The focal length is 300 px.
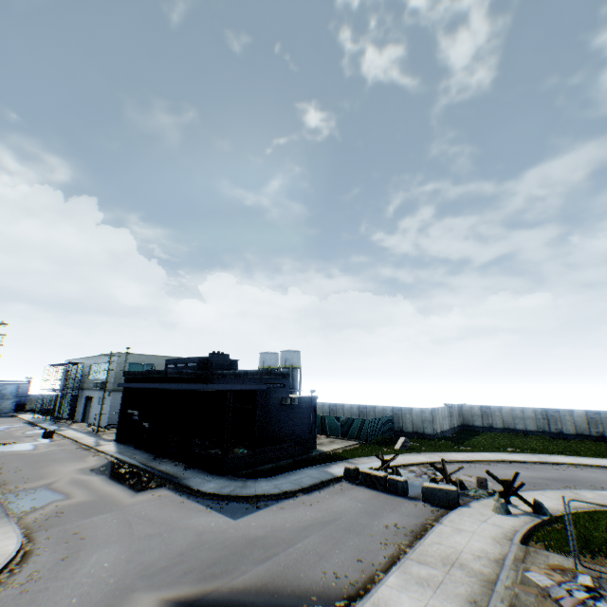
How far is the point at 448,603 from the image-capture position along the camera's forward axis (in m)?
8.61

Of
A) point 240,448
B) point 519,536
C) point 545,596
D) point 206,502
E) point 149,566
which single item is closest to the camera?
point 545,596

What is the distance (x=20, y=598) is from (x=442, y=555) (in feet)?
44.5

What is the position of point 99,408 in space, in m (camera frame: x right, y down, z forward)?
(-28.79, 14.76, 42.75)

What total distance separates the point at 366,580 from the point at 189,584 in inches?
224

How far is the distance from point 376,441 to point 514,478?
1844 cm

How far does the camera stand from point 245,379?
86.9 ft

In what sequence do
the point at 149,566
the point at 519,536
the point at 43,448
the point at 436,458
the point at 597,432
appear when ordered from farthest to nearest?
1. the point at 597,432
2. the point at 43,448
3. the point at 436,458
4. the point at 519,536
5. the point at 149,566

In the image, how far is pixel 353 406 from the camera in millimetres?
42000

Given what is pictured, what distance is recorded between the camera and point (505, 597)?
8906 millimetres

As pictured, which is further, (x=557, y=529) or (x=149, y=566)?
(x=557, y=529)

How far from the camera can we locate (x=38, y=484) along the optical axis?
18.9 meters

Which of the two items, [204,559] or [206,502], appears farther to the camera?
[206,502]

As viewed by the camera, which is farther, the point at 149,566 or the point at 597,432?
the point at 597,432

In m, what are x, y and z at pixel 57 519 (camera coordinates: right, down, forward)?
(-11.42, 10.01, 14.09)

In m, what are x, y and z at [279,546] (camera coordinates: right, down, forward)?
(-0.95, 9.55, 11.91)

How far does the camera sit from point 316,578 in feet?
32.8

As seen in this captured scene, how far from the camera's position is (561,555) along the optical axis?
11.2 m

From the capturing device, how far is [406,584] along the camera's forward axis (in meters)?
9.41

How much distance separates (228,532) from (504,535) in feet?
38.0

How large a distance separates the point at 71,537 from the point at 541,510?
21.2 metres

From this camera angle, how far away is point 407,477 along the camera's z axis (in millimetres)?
21109

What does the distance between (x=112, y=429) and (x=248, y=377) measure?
26.7 m
